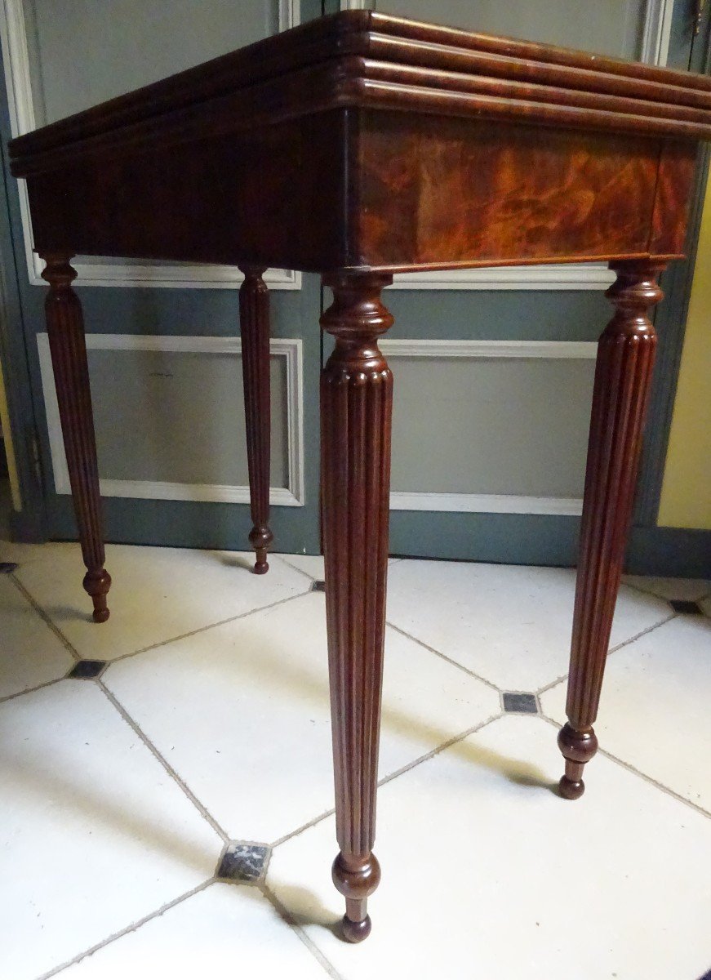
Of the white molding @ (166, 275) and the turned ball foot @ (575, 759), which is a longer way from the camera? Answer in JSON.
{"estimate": "white molding"}

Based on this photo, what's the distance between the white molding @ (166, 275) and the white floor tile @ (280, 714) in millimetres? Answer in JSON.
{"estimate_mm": 708}

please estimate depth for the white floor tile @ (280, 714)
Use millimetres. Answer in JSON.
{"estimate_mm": 1249}

